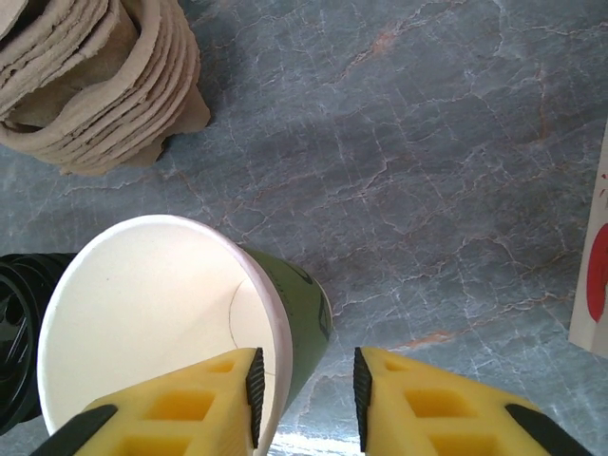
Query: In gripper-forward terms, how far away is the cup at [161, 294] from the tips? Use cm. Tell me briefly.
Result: Roughly 6.2 cm ahead of the tips.
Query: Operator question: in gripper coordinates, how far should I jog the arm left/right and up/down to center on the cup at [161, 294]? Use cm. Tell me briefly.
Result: You'd move 6.3 cm to the left and 2.5 cm down.
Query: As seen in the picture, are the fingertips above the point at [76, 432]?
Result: Yes.
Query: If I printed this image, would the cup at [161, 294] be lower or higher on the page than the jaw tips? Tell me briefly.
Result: The cup at [161, 294] is higher in the image.
